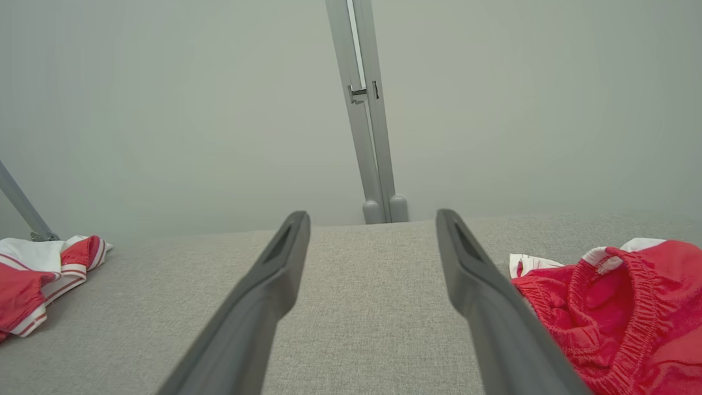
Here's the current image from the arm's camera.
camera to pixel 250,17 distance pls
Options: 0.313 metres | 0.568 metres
0.568 metres
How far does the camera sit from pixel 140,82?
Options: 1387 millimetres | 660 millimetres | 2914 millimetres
660 millimetres
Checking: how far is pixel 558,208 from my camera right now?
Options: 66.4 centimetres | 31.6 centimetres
66.4 centimetres
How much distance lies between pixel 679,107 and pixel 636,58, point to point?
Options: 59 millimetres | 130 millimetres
130 millimetres
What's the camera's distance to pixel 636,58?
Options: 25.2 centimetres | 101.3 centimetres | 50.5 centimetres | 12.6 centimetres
50.5 centimetres
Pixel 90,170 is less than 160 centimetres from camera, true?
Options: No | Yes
Yes
